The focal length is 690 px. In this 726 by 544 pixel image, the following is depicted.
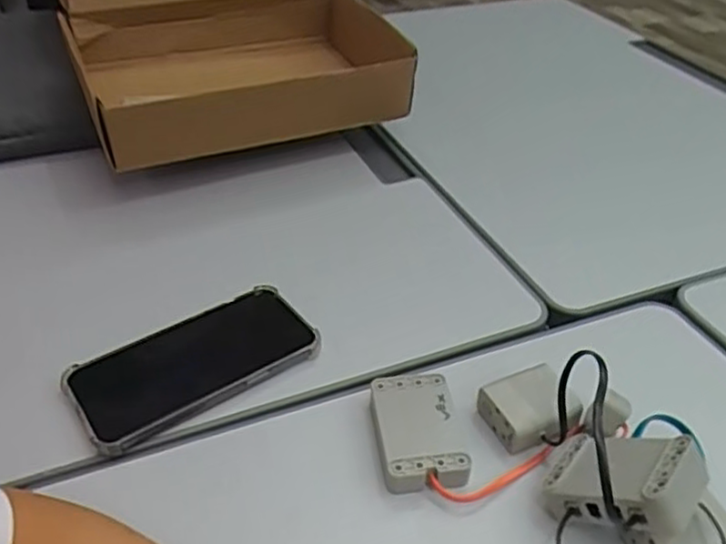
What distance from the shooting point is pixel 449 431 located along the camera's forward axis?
42.5cm

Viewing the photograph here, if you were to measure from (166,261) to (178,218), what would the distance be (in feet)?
0.204

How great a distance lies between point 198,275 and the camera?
0.647 meters

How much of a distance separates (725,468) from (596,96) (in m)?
0.809

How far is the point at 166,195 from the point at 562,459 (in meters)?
0.433

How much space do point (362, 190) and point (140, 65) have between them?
0.302m

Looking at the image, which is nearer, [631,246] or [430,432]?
[430,432]

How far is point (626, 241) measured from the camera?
1207 millimetres

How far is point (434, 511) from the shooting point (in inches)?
15.73

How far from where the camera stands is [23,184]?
69.2cm

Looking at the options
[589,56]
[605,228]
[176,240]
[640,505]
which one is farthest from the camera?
[605,228]

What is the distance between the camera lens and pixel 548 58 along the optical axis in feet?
3.426

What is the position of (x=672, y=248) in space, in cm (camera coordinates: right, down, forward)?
(53.8, -4.0, 119.4)

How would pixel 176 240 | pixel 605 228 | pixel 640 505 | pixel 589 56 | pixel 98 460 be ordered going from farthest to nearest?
pixel 605 228 → pixel 589 56 → pixel 176 240 → pixel 98 460 → pixel 640 505

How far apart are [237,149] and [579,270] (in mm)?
791

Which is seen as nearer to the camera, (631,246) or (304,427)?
(304,427)

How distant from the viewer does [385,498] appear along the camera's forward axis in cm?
40.3

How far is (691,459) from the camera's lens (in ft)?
1.188

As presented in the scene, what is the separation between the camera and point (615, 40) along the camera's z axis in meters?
1.056

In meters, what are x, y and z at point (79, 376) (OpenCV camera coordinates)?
(-0.190, 0.070, 0.460)

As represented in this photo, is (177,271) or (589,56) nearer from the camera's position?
(177,271)

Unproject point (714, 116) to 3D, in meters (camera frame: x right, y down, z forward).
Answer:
(0.579, -0.255, 1.131)

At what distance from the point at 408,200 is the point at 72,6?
1.273 feet
